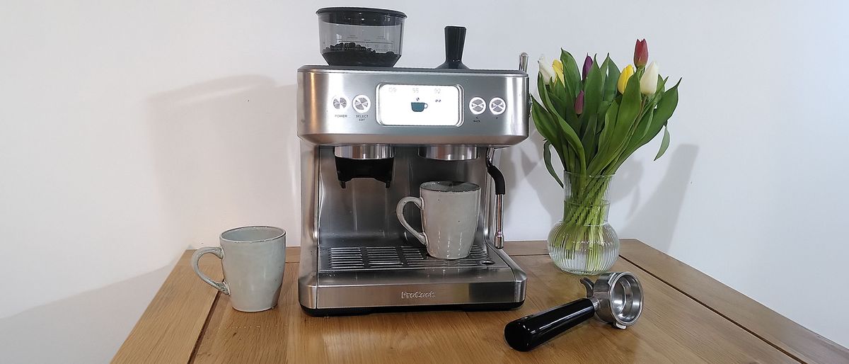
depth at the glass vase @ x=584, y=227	115.9 centimetres
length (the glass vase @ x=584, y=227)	14.6 centimetres
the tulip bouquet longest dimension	34.2 centimetres
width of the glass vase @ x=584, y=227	9.4 centimetres
